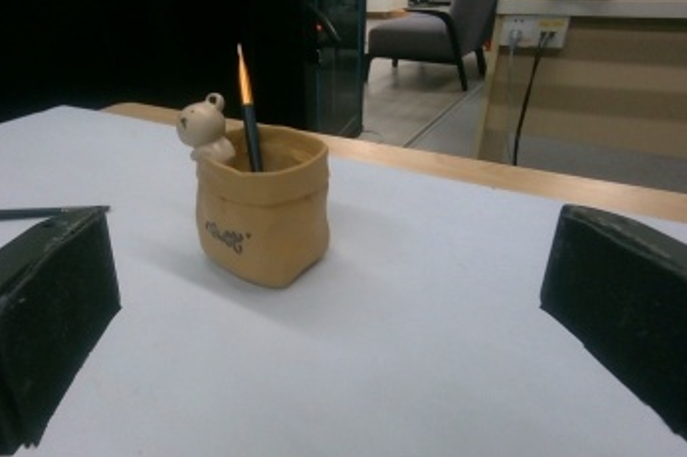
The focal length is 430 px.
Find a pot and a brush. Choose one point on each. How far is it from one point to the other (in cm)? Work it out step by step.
Pot: at (264, 216), depth: about 23.3 cm
Brush: at (248, 88), depth: about 27.7 cm
Offset across the image: about 8.6 cm
Depth offset = 27.7 - 23.3 = 4.4 cm
Total distance = sqrt(offset across the image^2 + depth offset^2) = sqrt(8.6^2 + 4.4^2) = 9.7 cm
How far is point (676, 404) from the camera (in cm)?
6.4
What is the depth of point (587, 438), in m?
0.170
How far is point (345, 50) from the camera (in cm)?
190.1
